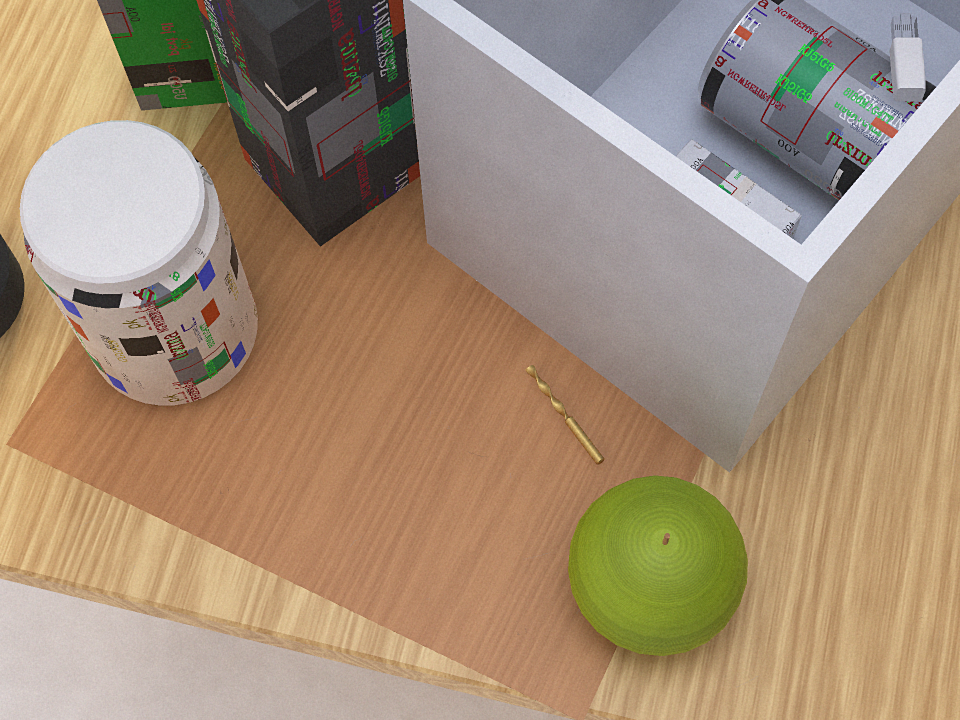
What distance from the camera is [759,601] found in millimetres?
760

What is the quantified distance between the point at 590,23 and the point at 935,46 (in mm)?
214

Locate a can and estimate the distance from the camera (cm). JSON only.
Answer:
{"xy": [805, 91], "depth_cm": 78.7}

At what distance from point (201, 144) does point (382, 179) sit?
0.111 meters

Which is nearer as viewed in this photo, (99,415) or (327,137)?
(327,137)

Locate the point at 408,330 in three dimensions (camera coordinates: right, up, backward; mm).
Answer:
(-37, 15, -817)

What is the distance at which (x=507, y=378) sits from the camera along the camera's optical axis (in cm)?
80.6

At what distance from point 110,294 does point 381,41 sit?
168 millimetres

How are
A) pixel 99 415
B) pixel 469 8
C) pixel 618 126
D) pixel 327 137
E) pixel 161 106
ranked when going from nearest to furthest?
1. pixel 618 126
2. pixel 469 8
3. pixel 327 137
4. pixel 99 415
5. pixel 161 106

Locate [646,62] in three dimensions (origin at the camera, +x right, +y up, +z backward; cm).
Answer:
(9.3, 16.5, -87.5)

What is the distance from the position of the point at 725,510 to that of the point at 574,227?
0.486 ft

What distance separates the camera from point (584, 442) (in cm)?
78.7

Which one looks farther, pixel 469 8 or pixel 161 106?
pixel 161 106

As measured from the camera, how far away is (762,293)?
0.614 meters

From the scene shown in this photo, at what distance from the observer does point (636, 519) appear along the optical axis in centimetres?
69.9

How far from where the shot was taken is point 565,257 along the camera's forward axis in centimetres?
72.2

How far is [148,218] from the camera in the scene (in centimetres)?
68.2

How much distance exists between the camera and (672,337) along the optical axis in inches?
27.82
